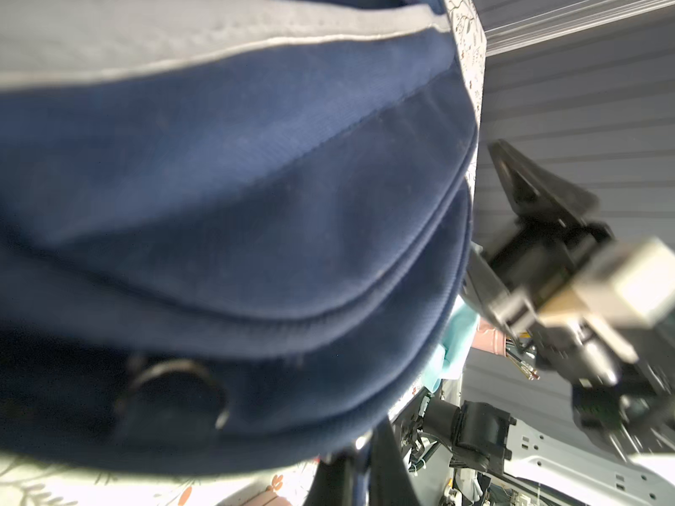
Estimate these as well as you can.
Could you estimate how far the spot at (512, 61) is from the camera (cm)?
65.2 cm from the camera.
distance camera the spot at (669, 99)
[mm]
Somewhere near 490 mm.
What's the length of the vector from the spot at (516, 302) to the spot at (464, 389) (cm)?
roughly 72.9 cm
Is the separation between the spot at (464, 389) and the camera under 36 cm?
no
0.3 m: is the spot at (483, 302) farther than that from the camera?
no
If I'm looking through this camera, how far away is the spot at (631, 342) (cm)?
About 12.9 cm.
